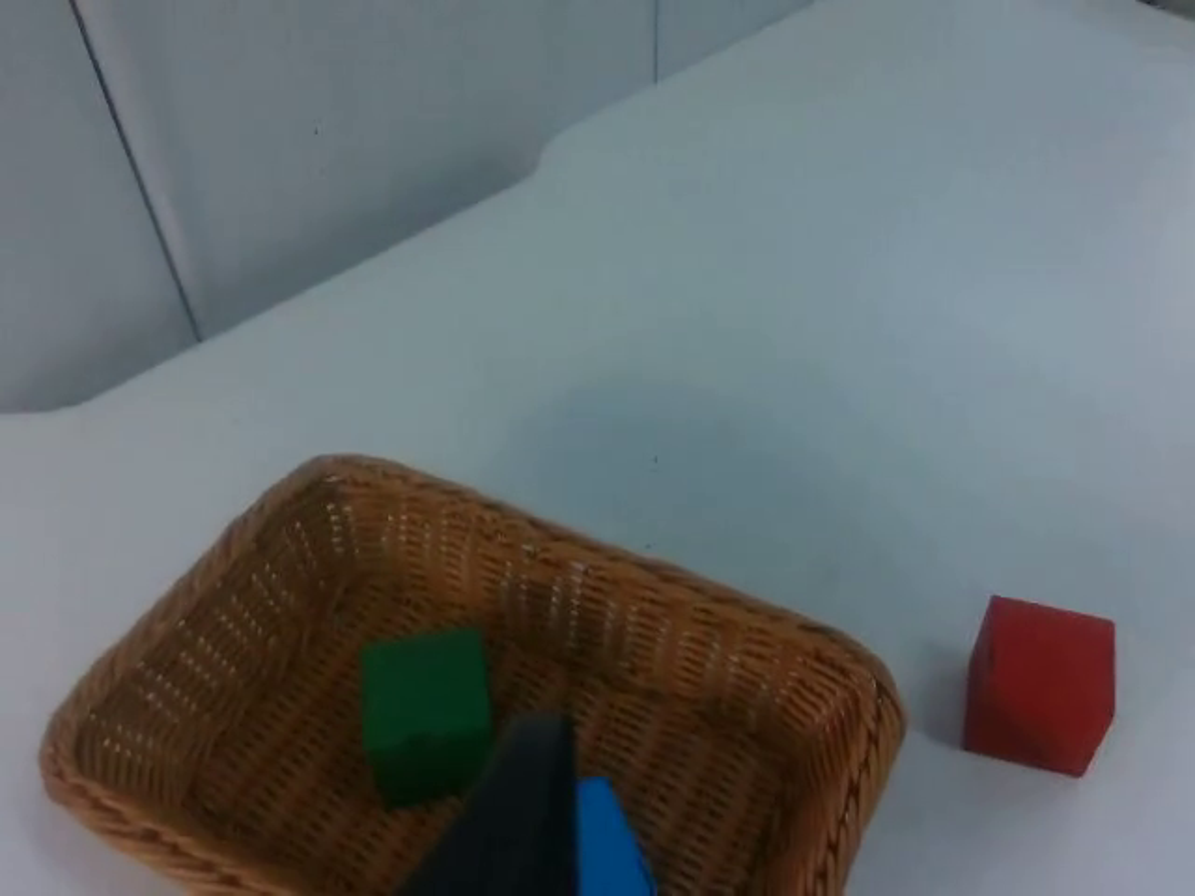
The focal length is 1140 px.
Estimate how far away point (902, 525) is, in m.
0.58
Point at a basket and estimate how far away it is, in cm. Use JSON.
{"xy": [170, 644], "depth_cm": 47.8}
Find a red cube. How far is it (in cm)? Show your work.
Pixel: (1040, 686)
Edges: (1025, 765), (1059, 609)
Size in the image = sqrt((1059 - 1025)**2 + (765 - 609)**2) = 160 px
Real size ~ 6.6 cm
Distance from the camera = focal length * real size / size in the image = 1140 * 6.6 / 160 = 47.0 cm
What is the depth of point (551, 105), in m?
0.84
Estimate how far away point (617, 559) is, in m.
0.49
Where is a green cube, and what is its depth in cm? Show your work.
Pixel: (426, 714)
Edges: (418, 634), (434, 800)
Size in the image = sqrt((434 - 418)**2 + (800 - 634)**2) = 167 px
Real size ~ 6.8 cm
Distance from the camera = focal length * real size / size in the image = 1140 * 6.8 / 167 = 46.4 cm
